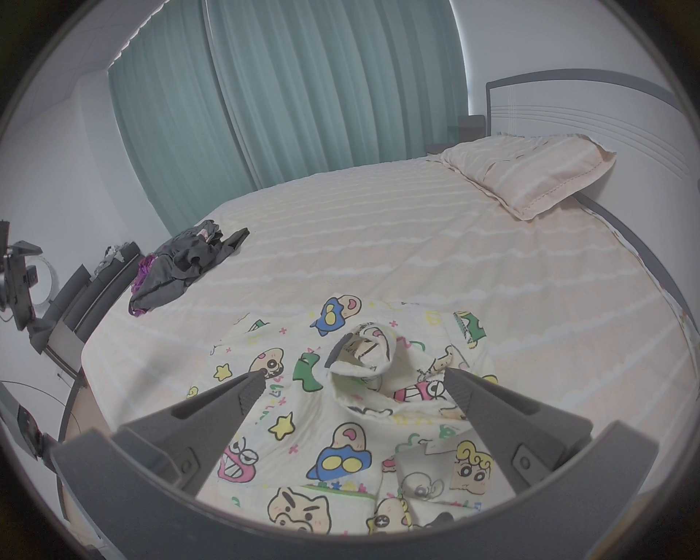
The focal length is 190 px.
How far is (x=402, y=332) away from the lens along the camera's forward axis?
16.5 cm

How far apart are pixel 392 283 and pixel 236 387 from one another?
232 mm

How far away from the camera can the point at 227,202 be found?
1.285 m

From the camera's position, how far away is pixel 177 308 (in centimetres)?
34.9

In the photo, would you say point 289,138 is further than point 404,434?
Yes

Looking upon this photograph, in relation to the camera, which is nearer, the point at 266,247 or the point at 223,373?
the point at 223,373

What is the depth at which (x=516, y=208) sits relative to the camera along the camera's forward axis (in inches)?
13.21

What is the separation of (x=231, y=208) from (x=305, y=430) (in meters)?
1.282

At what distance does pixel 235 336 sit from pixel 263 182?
161.1 cm

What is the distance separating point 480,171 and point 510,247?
0.370m

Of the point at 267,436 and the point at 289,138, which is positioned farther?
the point at 289,138

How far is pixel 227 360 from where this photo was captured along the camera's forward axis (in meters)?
0.188

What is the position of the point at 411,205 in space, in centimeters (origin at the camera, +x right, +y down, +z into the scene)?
(15.9, -19.2, 45.3)

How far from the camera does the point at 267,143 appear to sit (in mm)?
1208

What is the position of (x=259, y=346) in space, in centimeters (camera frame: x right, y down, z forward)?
(-10.5, 7.7, 19.8)

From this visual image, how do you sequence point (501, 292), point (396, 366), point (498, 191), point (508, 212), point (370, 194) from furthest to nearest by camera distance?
point (370, 194), point (498, 191), point (508, 212), point (501, 292), point (396, 366)

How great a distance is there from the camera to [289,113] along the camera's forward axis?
1061 millimetres

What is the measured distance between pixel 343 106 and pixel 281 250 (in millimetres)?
1300

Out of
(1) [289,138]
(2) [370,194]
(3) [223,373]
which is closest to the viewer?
(3) [223,373]

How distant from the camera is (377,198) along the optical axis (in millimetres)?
539

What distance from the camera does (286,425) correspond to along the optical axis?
0.118 m

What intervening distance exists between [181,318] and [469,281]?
53.7cm

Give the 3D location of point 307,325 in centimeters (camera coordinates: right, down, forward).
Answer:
(-4.7, 5.0, 20.5)
